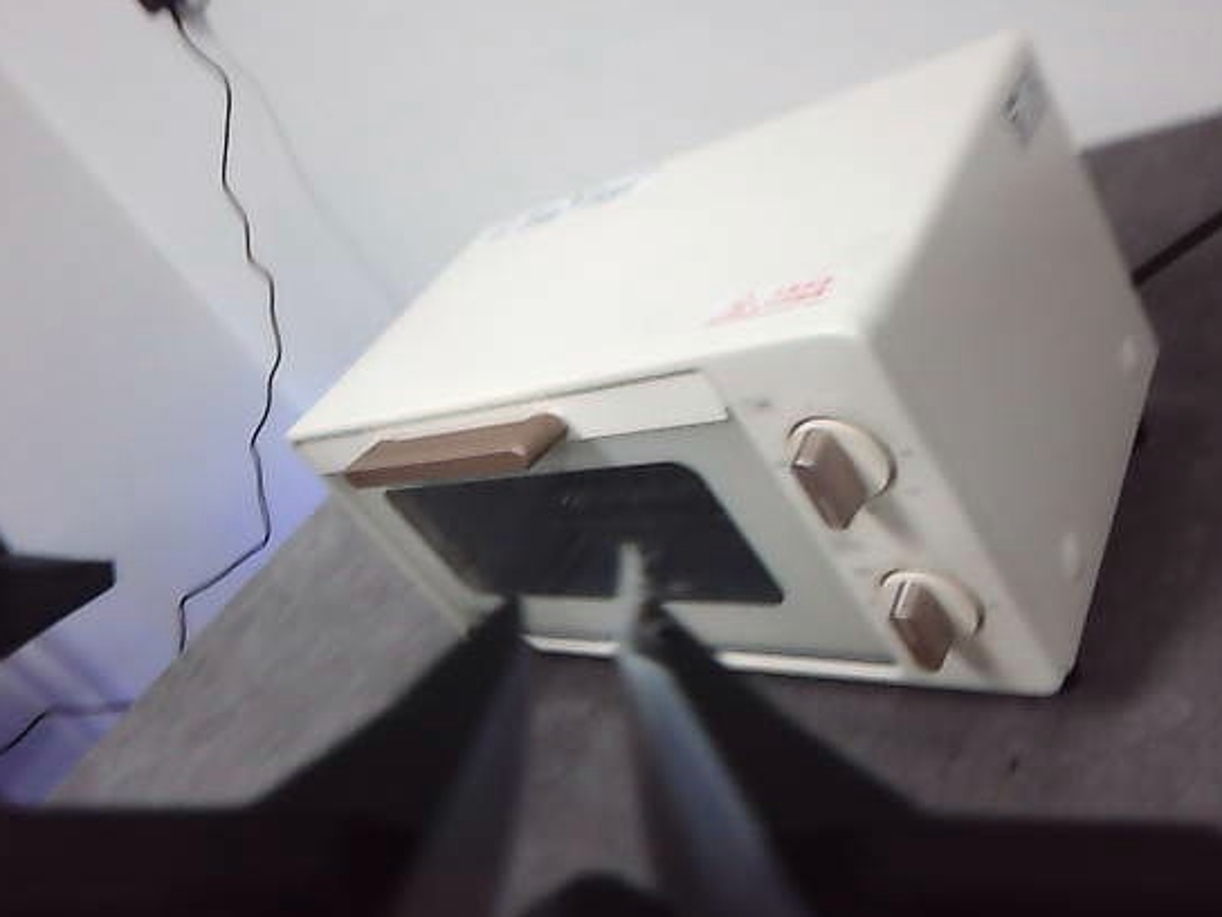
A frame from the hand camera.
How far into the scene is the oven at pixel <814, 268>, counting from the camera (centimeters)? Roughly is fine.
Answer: Close to 34 cm.
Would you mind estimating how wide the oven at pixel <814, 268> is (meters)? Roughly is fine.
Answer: 0.26 m, roughly.
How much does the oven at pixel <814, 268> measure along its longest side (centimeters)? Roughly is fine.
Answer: I'd guess 40 cm.
